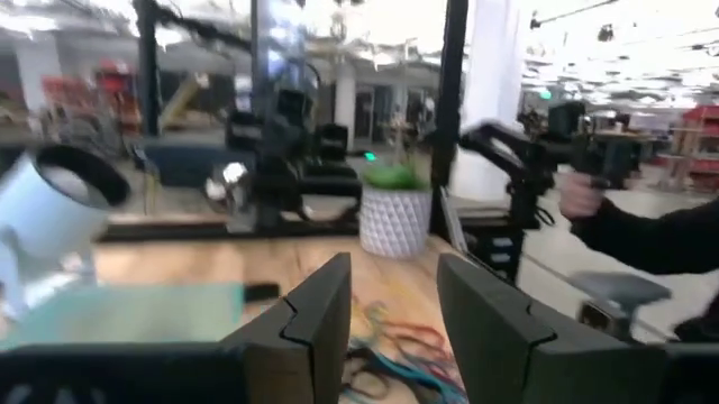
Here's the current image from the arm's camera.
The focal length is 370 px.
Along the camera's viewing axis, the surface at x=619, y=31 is 3.201 metres out.
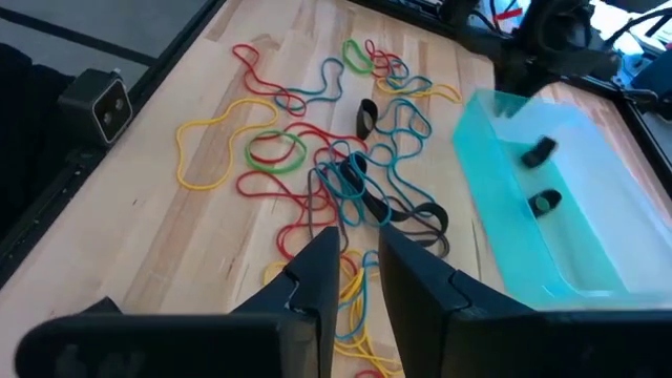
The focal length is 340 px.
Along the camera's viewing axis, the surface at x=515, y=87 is 0.420 metres out.
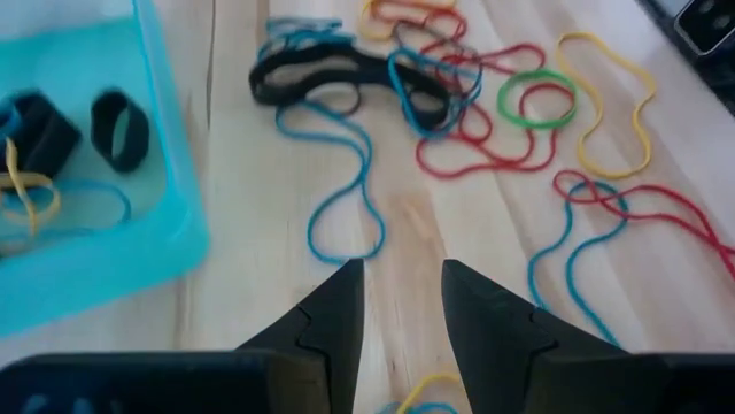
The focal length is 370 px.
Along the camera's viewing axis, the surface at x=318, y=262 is 0.201 metres out.
